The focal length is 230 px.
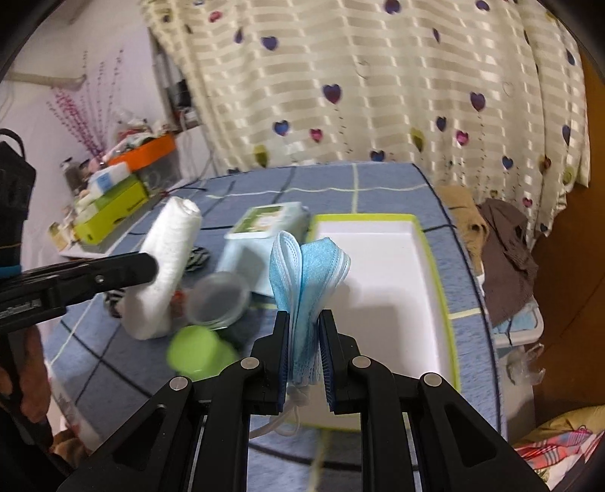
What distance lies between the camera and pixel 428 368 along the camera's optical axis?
0.178m

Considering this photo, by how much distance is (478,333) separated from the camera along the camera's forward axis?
182 mm

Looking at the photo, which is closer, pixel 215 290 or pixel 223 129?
pixel 215 290

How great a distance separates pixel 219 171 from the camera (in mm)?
712

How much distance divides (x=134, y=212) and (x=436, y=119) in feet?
3.087

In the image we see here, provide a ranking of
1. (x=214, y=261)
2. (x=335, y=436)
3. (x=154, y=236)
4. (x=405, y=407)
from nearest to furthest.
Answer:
(x=405, y=407) → (x=154, y=236) → (x=335, y=436) → (x=214, y=261)

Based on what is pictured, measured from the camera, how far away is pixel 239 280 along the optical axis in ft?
0.762

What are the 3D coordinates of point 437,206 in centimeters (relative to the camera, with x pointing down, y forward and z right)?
(-9.1, 35.6, 24.2)

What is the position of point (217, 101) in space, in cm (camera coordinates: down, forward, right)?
(-48.6, 57.2, -26.3)

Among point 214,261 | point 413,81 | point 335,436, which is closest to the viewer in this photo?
point 335,436

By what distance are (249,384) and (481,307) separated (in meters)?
0.258

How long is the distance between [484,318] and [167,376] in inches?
14.27

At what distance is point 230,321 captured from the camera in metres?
0.203

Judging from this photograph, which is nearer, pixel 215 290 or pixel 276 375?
pixel 276 375

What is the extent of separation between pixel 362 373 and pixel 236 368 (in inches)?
1.70

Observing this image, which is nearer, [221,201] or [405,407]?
[405,407]

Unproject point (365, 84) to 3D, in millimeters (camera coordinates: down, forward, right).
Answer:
(-457, 475, 170)

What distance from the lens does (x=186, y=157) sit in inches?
31.50

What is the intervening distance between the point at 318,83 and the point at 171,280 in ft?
2.199

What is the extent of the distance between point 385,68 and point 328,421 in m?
0.732

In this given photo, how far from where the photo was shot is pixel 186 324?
265 millimetres

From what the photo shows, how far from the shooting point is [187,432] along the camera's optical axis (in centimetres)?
4.7

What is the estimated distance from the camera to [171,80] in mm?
627
